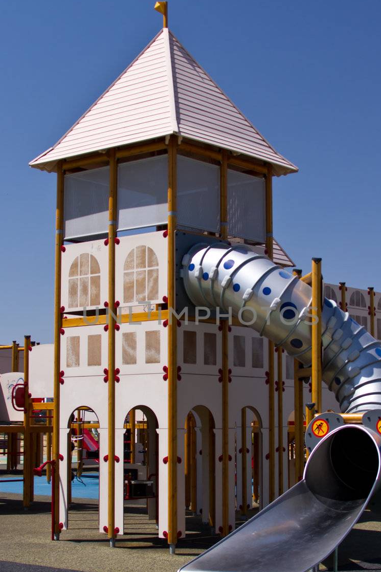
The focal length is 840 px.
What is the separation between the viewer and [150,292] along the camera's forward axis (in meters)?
13.6

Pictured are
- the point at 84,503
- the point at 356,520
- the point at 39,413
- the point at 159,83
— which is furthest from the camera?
the point at 39,413

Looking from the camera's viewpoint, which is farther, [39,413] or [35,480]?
[39,413]

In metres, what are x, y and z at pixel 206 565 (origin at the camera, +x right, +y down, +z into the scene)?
(0.17, 3.01, 8.97)

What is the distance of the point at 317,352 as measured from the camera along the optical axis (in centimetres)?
1123

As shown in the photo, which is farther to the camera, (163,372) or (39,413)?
(39,413)

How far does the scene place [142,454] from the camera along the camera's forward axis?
24602mm

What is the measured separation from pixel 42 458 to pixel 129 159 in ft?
73.7

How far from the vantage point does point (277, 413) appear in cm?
1745

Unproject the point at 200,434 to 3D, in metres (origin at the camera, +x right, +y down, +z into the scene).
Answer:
(0.20, 3.01, 16.93)

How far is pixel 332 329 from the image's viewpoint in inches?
472

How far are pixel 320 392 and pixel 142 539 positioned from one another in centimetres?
494

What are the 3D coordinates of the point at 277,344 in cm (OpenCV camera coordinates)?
(131, 87, 1257)

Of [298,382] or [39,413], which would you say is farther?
[39,413]

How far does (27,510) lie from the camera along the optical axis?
18665 millimetres

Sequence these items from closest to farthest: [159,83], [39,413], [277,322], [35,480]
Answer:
[277,322]
[159,83]
[35,480]
[39,413]

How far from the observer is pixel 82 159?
14.8 m

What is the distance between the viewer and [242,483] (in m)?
16.0

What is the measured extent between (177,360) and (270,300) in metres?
2.00

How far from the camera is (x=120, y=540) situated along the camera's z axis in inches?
557

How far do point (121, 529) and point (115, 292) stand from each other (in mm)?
3866

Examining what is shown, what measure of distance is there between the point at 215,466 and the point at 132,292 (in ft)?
10.7

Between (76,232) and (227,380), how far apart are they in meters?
3.74
